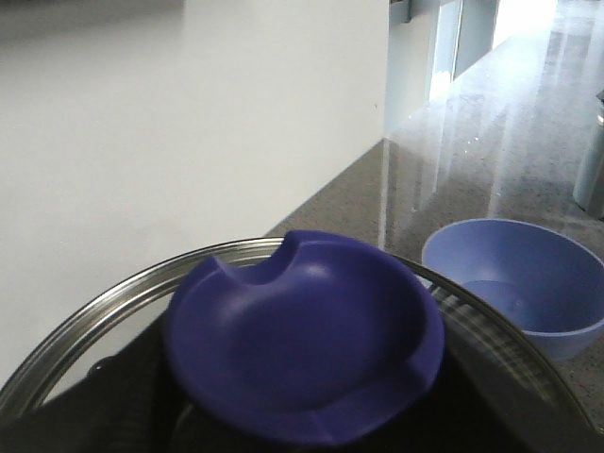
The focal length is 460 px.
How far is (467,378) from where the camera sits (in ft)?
0.32

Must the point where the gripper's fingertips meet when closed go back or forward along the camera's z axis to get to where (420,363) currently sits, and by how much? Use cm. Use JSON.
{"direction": "back", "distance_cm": 2.0}

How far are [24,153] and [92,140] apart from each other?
4.7 centimetres

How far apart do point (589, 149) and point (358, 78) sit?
30.0 centimetres

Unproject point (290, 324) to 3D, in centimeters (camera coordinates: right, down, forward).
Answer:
(-0.3, 2.8, 11.3)

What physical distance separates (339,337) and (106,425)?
0.05 meters

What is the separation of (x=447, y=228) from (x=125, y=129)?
0.30m

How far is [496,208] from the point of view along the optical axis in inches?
23.15

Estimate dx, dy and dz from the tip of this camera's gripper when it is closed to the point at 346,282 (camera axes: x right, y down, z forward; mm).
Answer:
(12, -13, 5)

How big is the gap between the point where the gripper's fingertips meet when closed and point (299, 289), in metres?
0.01

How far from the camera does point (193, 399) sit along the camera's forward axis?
8.8 centimetres

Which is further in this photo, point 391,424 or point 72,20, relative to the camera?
point 72,20

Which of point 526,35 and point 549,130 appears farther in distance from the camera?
point 526,35

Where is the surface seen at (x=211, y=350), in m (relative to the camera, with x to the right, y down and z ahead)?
(-0.020, 0.031, 0.102)

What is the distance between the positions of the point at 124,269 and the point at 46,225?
0.08 metres

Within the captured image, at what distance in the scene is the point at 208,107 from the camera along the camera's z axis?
0.42 meters

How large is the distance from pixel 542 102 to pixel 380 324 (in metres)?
0.92

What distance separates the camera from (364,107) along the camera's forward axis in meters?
0.69

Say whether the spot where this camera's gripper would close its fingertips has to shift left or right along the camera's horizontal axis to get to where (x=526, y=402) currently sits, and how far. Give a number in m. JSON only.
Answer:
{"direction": "right", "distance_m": 0.038}

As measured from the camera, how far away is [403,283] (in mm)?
117

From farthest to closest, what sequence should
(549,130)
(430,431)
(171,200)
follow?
(549,130)
(171,200)
(430,431)

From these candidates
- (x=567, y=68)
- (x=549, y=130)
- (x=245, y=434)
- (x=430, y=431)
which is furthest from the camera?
(x=567, y=68)

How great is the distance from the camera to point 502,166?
68.5cm

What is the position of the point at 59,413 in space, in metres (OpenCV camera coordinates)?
(-0.036, 0.031, 0.070)

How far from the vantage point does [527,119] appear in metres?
0.83

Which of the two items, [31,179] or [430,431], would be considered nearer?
[430,431]

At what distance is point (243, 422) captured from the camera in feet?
0.28
